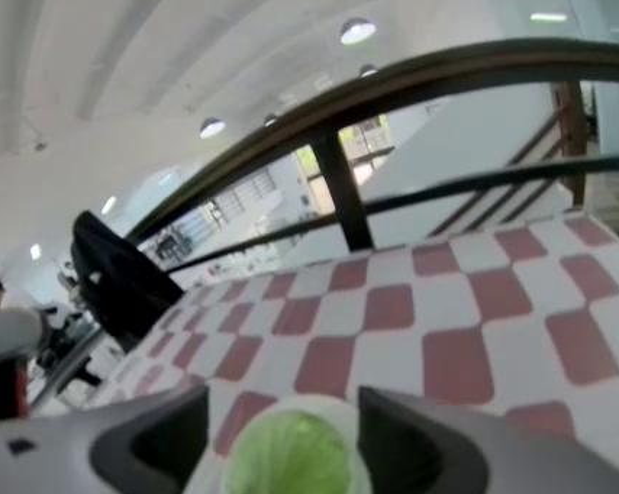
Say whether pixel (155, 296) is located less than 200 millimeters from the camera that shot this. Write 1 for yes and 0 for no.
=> 0
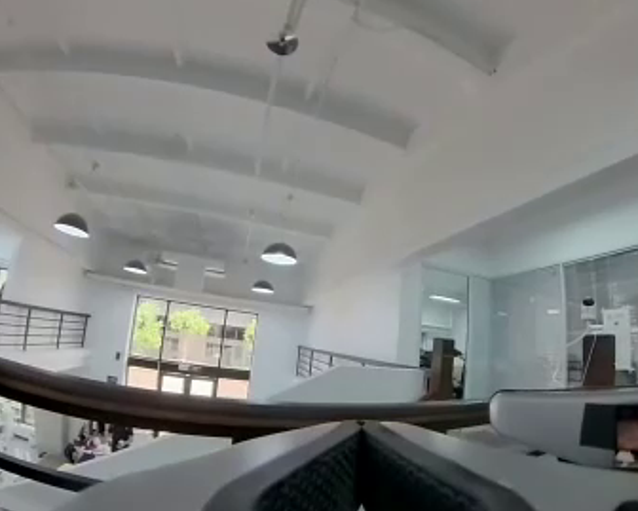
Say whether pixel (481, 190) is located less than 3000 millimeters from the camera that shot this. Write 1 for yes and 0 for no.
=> 1
